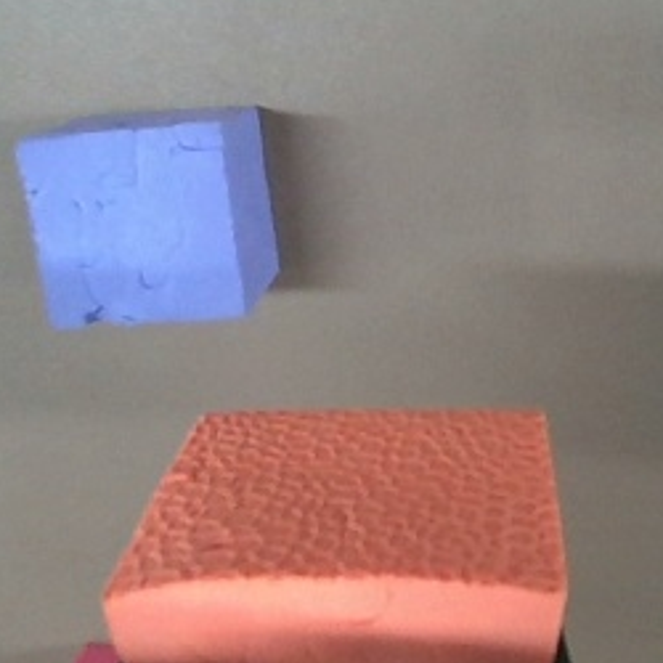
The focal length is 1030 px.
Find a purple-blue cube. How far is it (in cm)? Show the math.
Position in the image: (152, 210)
Opposite edges: (35, 234), (269, 204)
Size in the image = √((269 − 35)² + (234 − 204)²) = 236 px
Real size ≈ 7.4 cm
Distance from the camera = focal length × real size ÷ size in the image = 1030 × 7.4 ÷ 236 = 32.3 cm
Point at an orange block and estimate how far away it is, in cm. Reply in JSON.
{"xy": [335, 598], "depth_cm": 13.0}
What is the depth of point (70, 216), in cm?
30.4
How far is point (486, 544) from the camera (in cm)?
13.7
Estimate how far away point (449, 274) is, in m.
0.363
